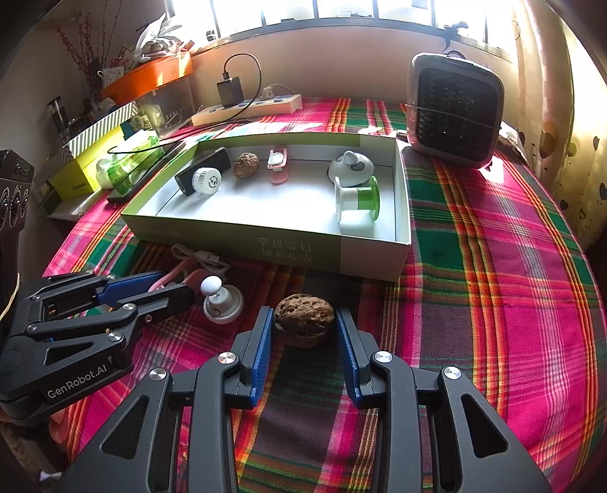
**Question:** Sorting the pink clip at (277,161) and the wrinkled brown walnut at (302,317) by pixel row counted from the top, smallest first, which ends up first in the list: the pink clip or the wrinkled brown walnut?
a. the pink clip
b. the wrinkled brown walnut
**Answer:** a. the pink clip

**Question:** Stretching a string straight from the camera to each, which of the wrinkled brown walnut or the pink clip needs less string?
a. the wrinkled brown walnut
b. the pink clip
**Answer:** a. the wrinkled brown walnut

**Question:** Considering only the wrinkled brown walnut and the pink clip, is the wrinkled brown walnut in the background or the foreground?
a. the background
b. the foreground
**Answer:** b. the foreground

